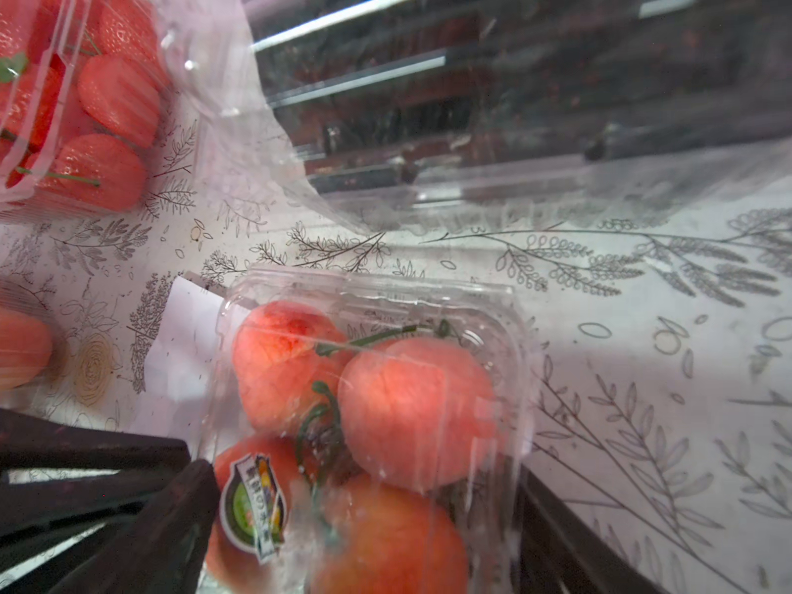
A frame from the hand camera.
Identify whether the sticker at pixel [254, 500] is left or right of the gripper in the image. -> Left
